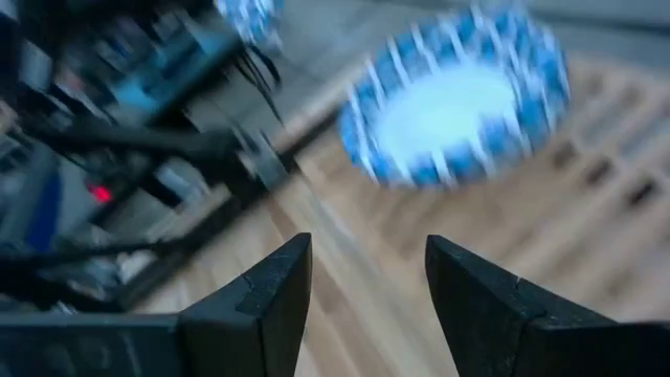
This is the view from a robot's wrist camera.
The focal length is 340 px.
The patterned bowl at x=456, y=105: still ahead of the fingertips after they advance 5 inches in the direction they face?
yes
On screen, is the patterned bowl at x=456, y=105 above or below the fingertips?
above
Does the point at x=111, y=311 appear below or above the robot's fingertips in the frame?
below
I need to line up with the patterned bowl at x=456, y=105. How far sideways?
right 8.9 centimetres
